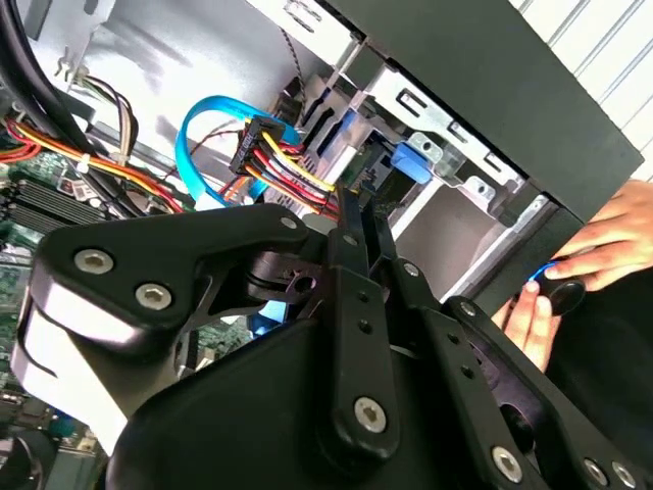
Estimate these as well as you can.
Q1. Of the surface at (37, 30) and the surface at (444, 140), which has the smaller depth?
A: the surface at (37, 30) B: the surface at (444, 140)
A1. B

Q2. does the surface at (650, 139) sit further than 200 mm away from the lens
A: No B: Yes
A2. B

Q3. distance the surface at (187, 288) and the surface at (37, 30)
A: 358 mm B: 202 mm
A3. B

